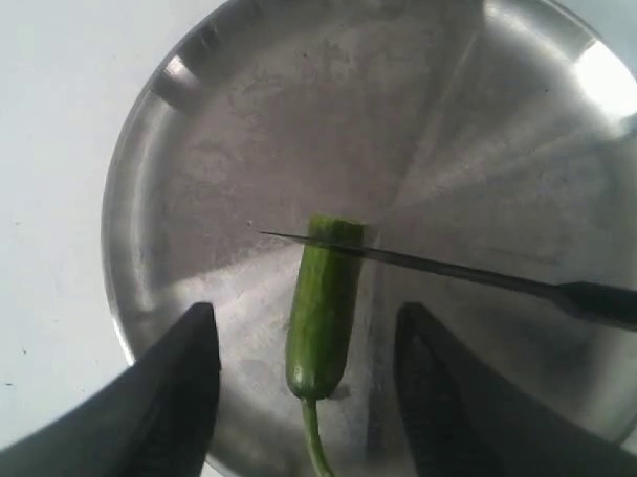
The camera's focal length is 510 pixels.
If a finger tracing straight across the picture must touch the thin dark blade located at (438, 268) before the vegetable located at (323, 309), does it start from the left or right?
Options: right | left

right

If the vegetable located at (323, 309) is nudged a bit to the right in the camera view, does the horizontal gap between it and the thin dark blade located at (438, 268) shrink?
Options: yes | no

yes

